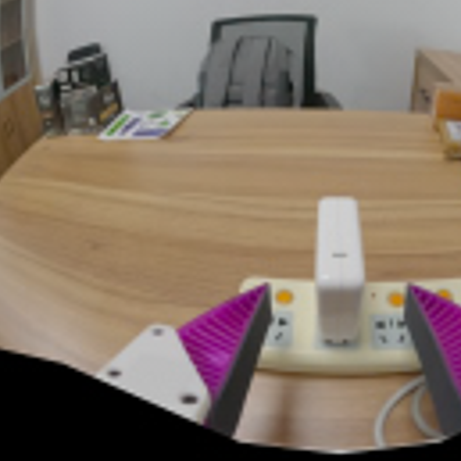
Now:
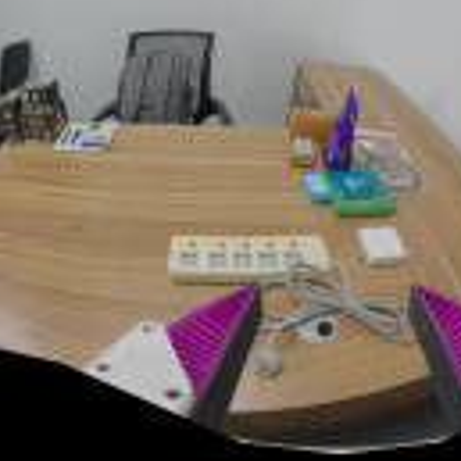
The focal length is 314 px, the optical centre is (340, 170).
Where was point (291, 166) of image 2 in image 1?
[446, 159]
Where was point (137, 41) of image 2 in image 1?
[222, 27]
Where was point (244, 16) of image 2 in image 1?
[347, 5]
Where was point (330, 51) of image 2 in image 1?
[448, 43]
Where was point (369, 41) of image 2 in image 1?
out of view
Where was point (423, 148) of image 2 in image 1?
out of view
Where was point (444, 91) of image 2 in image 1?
out of view
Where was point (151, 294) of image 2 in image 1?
hidden
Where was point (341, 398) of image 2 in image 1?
out of view
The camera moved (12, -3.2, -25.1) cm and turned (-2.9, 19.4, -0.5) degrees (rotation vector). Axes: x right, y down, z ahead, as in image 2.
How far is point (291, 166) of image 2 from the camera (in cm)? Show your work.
In image 1: (446, 159)
Lens distortion: too large to triangulate
Depth by eye: about 77.1 cm
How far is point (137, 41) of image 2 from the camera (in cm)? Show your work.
In image 1: (222, 27)
Lens distortion: too large to triangulate
Depth by eye: about 107.4 cm
